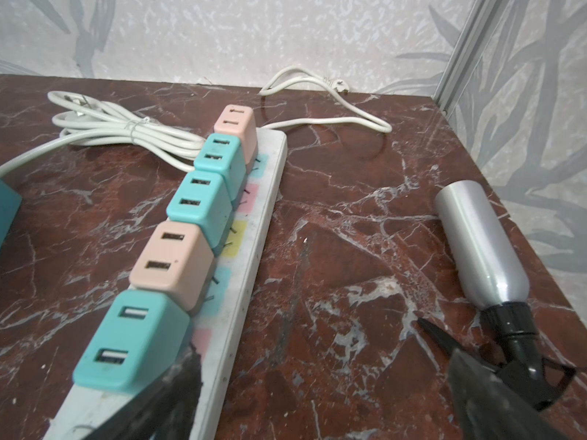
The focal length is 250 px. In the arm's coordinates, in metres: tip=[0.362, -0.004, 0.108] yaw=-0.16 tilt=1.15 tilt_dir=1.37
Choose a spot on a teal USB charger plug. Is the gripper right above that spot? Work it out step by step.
Teal USB charger plug: pixel (219, 158)
Spot straight below the gripper: (307, 397)
Gap right in the picture ≈ -0.072 m
Gap up in the picture ≈ 0.134 m
Picture right, in the arm's axes = (cos(yaw), sin(yaw)) = (cos(-0.16), sin(-0.16)) = (0.987, -0.159)
Picture up, in the arm's axes = (-sin(yaw), cos(yaw)) = (0.159, 0.987)
Move = gap right · picture right + gap up · picture up = -0.072 · (0.987, -0.159) + 0.134 · (0.159, 0.987) = (-0.050, 0.144) m
New position = tip + move = (0.362, -0.004) + (-0.050, 0.144) = (0.312, 0.140) m
Distance to move = √((-0.050)² + 0.144²) = 0.152 m
Lined up (within 0.02 m)? 0.152 ≥ 0.02, so no
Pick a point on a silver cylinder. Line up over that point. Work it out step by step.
Silver cylinder: pixel (491, 271)
Spot straight below the gripper: (307, 397)
Gap right in the picture ≈ 0.145 m
Gap up in the picture ≈ 0.075 m
Picture right, in the arm's axes = (cos(yaw), sin(yaw)) = (cos(-0.16), sin(-0.16)) = (0.987, -0.159)
Picture up, in the arm's axes = (-sin(yaw), cos(yaw)) = (0.159, 0.987)
Move = gap right · picture right + gap up · picture up = 0.145 · (0.987, -0.159) + 0.075 · (0.159, 0.987) = (0.155, 0.051) m
New position = tip + move = (0.362, -0.004) + (0.155, 0.051) = (0.517, 0.047) m
Distance to move = √(0.155² + 0.051²) = 0.163 m
Lined up before the move (within 0.02 m)? 0.163 ≥ 0.02, so no
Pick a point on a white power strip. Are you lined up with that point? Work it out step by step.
White power strip: pixel (87, 408)
Spot straight below the gripper: (307, 397)
Gap right in the picture ≈ -0.118 m
Gap up in the picture ≈ -0.008 m
Picture right, in the arm's axes = (cos(yaw), sin(yaw)) = (cos(-0.16), sin(-0.16)) = (0.987, -0.159)
Picture up, in the arm's axes = (-sin(yaw), cos(yaw)) = (0.159, 0.987)
Move = gap right · picture right + gap up · picture up = -0.118 · (0.987, -0.159) + (-0.008) · (0.159, 0.987) = (-0.118, 0.011) m
New position = tip + move = (0.362, -0.004) + (-0.118, 0.011) = (0.244, 0.007) m
Distance to move = √((-0.118)² + 0.011²) = 0.119 m
Lined up (within 0.02 m)? 0.119 ≥ 0.02, so no
